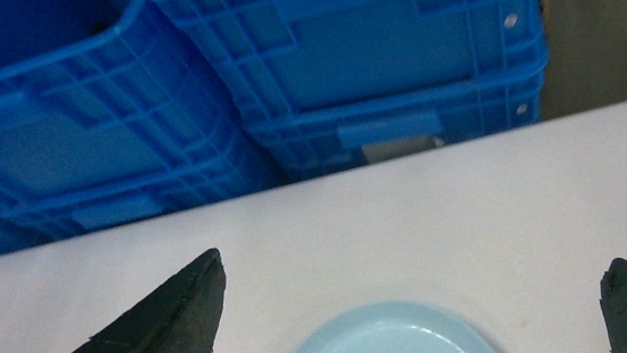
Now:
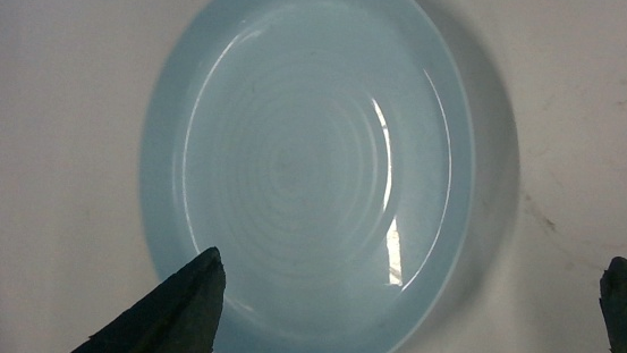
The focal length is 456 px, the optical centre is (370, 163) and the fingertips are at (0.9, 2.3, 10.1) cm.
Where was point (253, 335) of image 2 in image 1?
out of view
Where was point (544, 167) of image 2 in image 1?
out of view
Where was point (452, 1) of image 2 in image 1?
[488, 331]
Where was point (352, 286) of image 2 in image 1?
out of view
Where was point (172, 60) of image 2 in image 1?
out of view
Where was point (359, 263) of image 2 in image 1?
out of view
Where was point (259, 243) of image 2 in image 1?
out of view
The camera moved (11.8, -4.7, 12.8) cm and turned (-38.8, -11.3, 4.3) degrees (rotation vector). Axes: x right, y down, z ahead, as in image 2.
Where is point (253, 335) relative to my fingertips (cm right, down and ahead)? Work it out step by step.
In image 1: out of view, so can't triangulate
Depth ~ 20.8 cm
Right of the camera = (x - centre x) * depth / focal length = (253 - 370) * 20.8 / 456 = -5.3 cm
Down from the camera = (y - centre y) * depth / focal length = (335 - 163) * 20.8 / 456 = 7.8 cm
Offset = (right, down, depth) - fingertips = (-5.3, 7.8, 20.8) - (0.9, 2.3, 10.1) = (-6.2, 5.5, 10.7) cm
If I closed now, would that point be between the fingertips? no
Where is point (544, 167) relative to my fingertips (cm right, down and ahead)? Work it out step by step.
In image 1: out of view, so can't triangulate
Depth ~ 15.9 cm
Right of the camera = (x - centre x) * depth / focal length = (544 - 370) * 15.9 / 456 = 6.1 cm
Down from the camera = (y - centre y) * depth / focal length = (167 - 163) * 15.9 / 456 = 0.1 cm
Offset = (right, down, depth) - fingertips = (6.1, 0.1, 15.9) - (0.9, 2.3, 10.1) = (5.2, -2.2, 5.8) cm
If I closed now, would that point be between the fingertips? no
